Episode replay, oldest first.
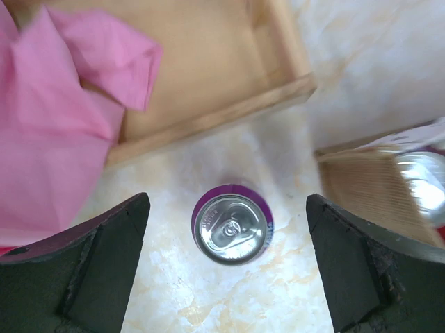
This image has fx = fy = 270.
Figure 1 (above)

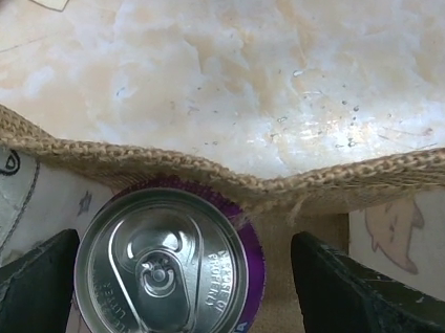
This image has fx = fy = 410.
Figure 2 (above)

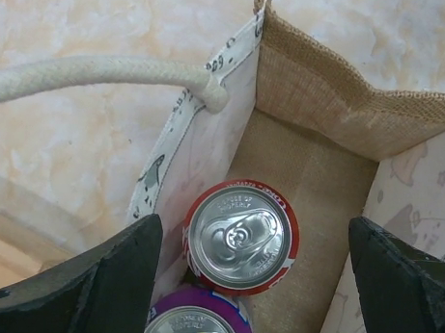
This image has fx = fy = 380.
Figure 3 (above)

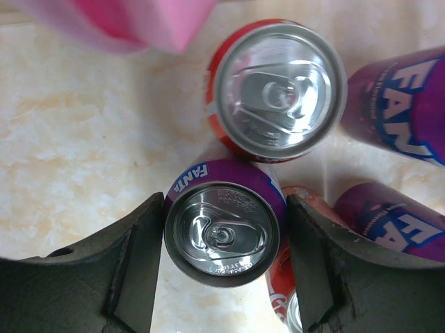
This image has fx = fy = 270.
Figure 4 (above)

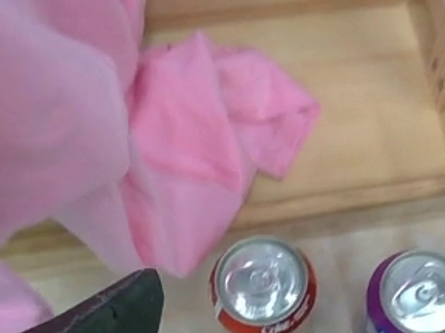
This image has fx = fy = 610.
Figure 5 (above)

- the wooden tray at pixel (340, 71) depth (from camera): 21.3 inches
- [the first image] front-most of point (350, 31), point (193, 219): point (193, 219)
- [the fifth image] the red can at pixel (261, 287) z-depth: 13.7 inches
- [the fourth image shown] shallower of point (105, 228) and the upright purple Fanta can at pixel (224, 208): point (105, 228)
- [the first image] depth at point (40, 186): 9.1 inches
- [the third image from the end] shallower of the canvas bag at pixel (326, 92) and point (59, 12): the canvas bag at pixel (326, 92)
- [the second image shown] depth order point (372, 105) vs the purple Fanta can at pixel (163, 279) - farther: point (372, 105)
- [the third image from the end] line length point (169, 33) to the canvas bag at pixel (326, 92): 7.6 inches
